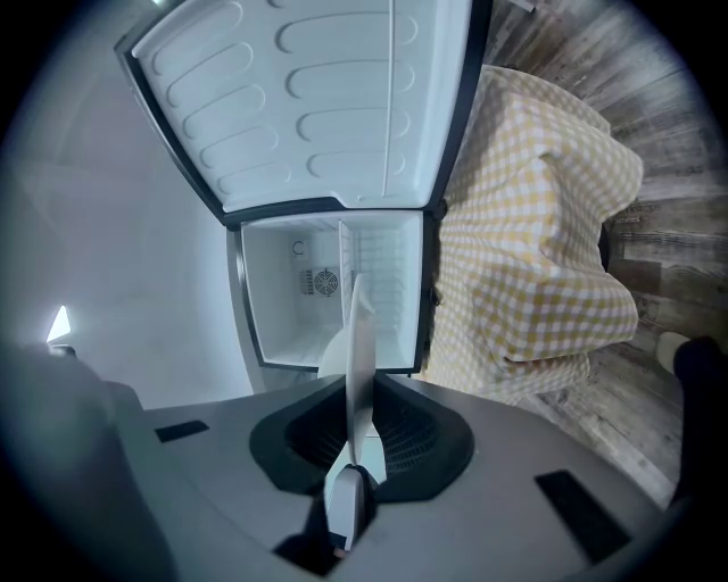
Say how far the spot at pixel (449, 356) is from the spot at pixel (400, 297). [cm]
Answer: ~26.5 cm.
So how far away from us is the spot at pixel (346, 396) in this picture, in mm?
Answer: ~95 mm.
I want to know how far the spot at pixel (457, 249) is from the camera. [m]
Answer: ~0.280 m.
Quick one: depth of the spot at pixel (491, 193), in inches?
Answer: ~6.8 in.
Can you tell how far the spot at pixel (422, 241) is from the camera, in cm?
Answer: ~34.8 cm.
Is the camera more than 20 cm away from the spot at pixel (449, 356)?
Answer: Yes.
